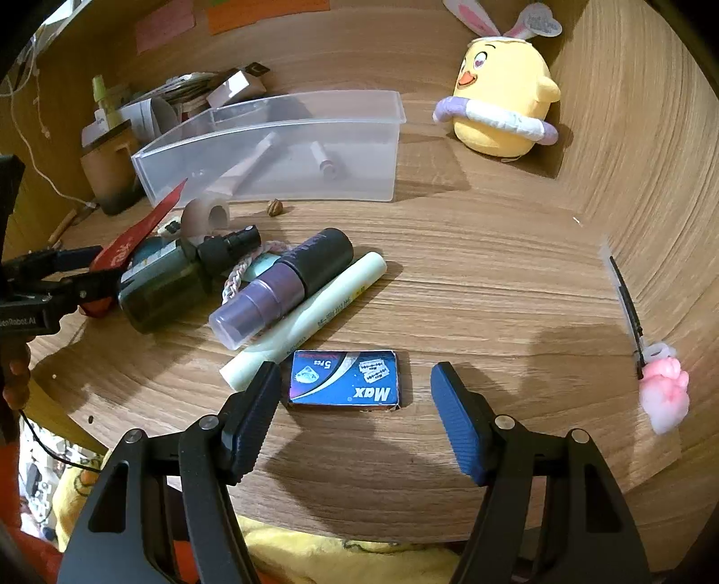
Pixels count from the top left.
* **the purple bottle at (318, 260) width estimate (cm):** 2.2
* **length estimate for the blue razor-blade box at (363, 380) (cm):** 4.8
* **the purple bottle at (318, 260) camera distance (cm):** 14.1
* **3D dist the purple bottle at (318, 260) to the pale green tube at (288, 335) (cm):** 4.1
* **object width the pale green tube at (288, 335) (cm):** 1.5
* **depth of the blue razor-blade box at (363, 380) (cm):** 11.8
